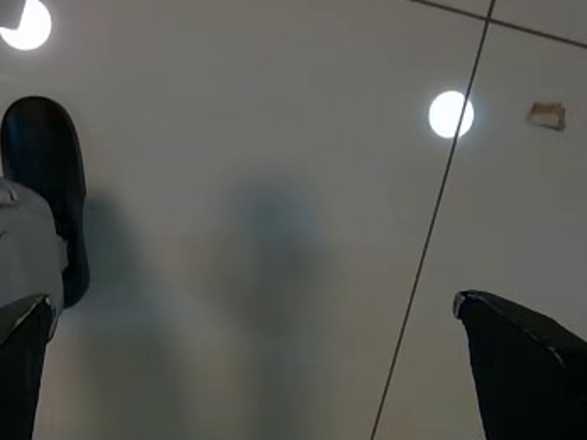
Does the camera see the spot at pixel (501, 14) from a shorter distance than the spot at pixel (494, 403)?
1) Yes
2) No
-> 2) No
Does the camera see the spot at pixel (489, 422) from a shorter distance than the spot at pixel (400, 33)?
1) No
2) Yes
-> 2) Yes
Does the camera see the spot at pixel (462, 26) from a shorter distance than the spot at pixel (16, 437)?
1) Yes
2) No
-> 2) No
The spot at pixel (215, 256) — depth?
1) 0.299 m
2) 0.141 m
3) 0.067 m
4) 0.633 m
-> 4) 0.633 m
Let me check the distance from the spot at pixel (400, 33) to the spot at pixel (489, 422).
1) 0.063 m
2) 0.132 m
3) 0.275 m
4) 0.575 m
-> 4) 0.575 m
